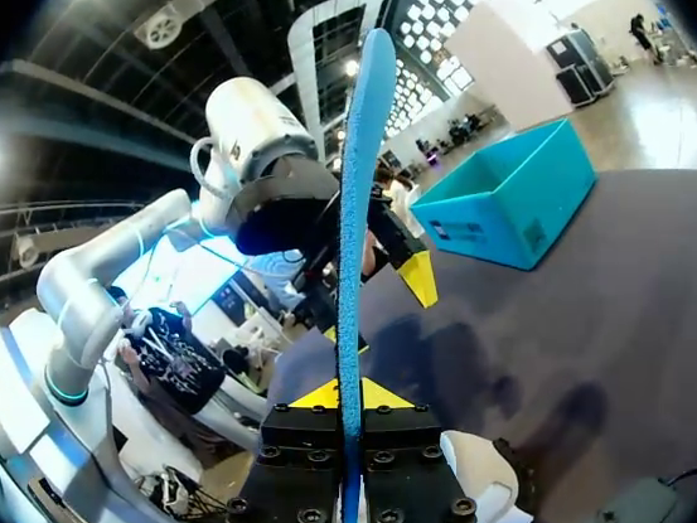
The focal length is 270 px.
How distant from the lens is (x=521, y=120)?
14.038 ft

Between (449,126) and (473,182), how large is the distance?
7104mm

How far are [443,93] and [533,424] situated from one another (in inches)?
308.60

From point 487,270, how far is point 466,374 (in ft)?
0.747

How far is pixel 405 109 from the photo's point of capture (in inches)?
271.41

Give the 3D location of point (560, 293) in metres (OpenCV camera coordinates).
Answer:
(0.279, 0.035, 0.266)

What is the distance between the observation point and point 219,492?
1.517 m

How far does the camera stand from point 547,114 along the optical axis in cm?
360.1

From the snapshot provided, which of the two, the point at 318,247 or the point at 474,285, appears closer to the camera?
the point at 318,247

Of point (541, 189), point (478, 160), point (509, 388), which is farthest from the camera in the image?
point (478, 160)

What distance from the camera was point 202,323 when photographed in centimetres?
398.8

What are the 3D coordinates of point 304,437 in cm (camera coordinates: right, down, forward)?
(-1.4, 5.4, 6.8)

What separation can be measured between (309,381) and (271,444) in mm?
570

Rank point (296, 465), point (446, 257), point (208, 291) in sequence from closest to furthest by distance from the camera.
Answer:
point (296, 465) → point (446, 257) → point (208, 291)

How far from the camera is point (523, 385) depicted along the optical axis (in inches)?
8.43

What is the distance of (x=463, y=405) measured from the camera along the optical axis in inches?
10.00

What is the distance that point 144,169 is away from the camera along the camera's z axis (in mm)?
4411

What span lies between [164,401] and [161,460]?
700mm

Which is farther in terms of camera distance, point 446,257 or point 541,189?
point 446,257

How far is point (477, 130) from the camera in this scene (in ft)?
19.434

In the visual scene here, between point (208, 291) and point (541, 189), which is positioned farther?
point (208, 291)

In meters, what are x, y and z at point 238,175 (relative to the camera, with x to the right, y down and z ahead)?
(-0.114, -0.091, 0.250)

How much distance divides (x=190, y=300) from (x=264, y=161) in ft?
5.997
